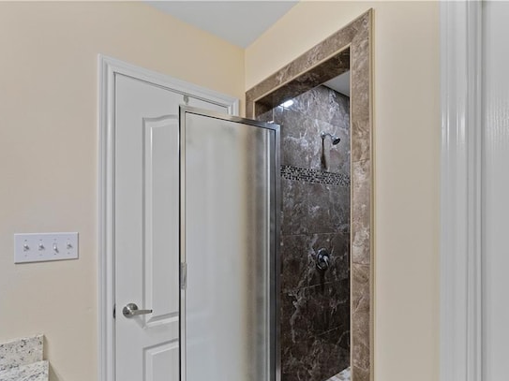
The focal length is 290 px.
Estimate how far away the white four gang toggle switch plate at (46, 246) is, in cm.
125.4
